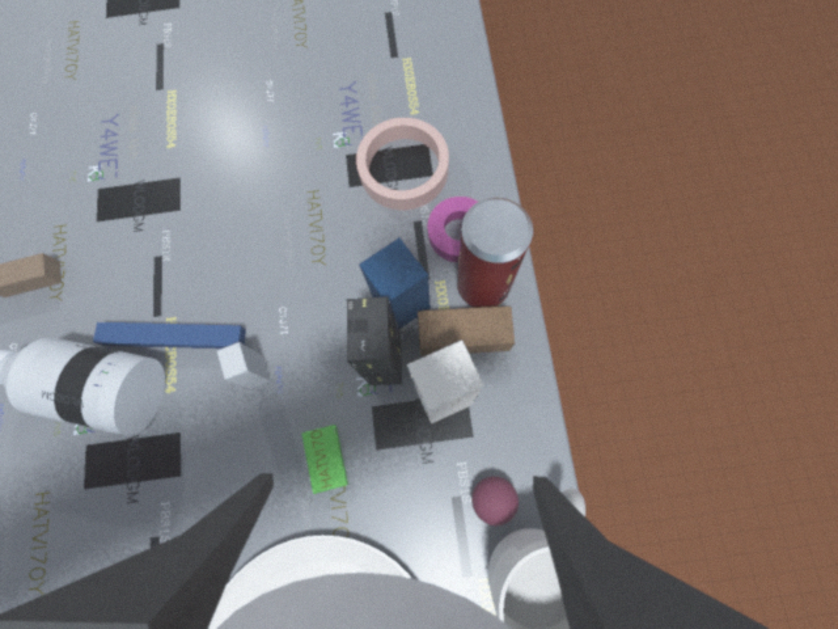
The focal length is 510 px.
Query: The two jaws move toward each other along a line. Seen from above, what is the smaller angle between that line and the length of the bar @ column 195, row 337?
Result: 2 deg
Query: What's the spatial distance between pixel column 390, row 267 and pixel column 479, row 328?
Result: 4.0 in
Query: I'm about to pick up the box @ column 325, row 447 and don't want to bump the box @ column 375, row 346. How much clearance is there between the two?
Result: 1.9 in
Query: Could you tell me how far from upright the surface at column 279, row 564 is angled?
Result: 69 deg
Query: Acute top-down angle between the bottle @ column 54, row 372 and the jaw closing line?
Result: 11 deg
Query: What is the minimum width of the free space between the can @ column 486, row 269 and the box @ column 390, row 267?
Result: 1.2 in
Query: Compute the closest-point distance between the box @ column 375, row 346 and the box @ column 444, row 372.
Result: 0.5 in
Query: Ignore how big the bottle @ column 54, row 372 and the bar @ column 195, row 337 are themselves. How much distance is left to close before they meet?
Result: 0.4 in
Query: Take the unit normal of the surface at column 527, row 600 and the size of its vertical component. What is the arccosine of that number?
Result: 0 deg
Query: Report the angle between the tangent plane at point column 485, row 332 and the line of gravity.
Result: 90 deg
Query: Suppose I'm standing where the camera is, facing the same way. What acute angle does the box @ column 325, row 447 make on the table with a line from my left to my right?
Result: 76 deg
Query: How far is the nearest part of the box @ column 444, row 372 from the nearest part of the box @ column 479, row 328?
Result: 0.6 in
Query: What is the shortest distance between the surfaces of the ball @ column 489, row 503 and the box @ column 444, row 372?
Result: 2.4 in
